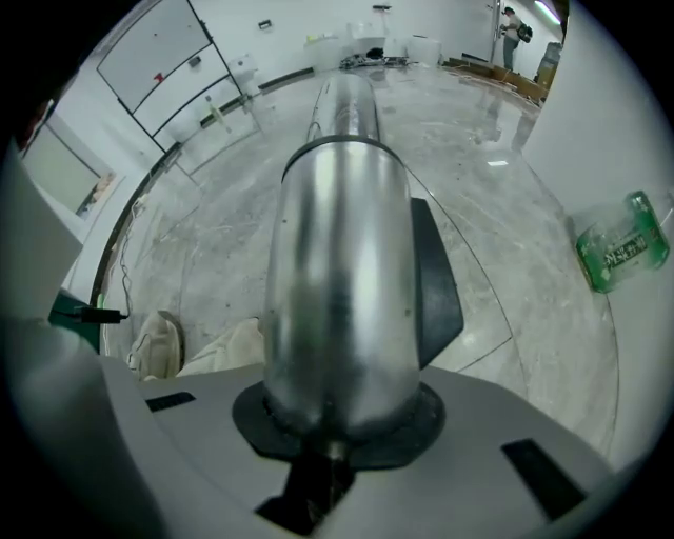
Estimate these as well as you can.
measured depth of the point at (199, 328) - 16 cm
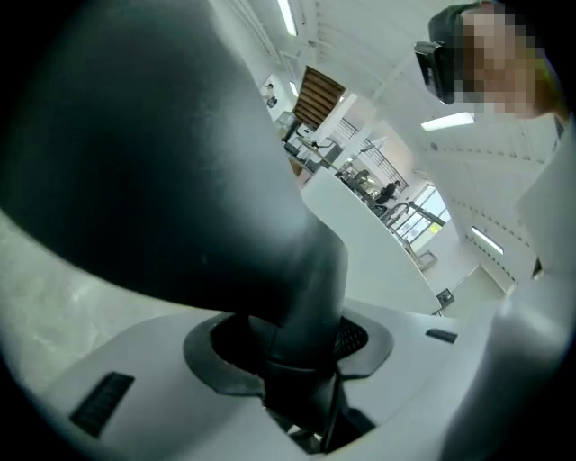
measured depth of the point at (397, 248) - 55 cm
